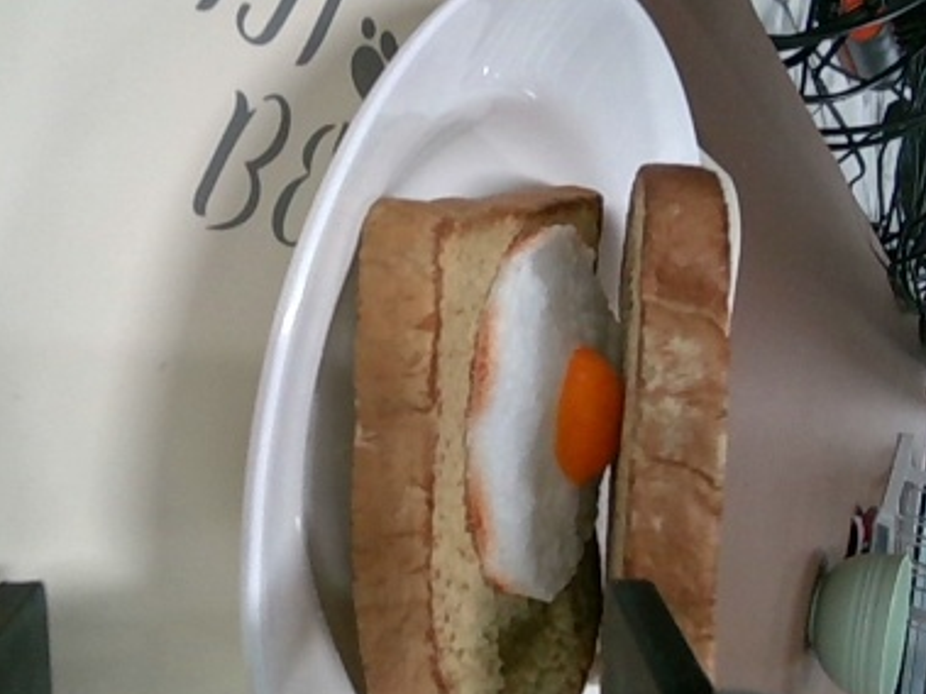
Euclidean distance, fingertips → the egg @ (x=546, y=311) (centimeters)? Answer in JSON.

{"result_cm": 8.6}

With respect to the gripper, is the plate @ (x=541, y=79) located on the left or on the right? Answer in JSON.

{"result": "right"}

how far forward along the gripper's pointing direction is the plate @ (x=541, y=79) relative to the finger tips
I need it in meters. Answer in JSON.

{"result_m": 0.095}

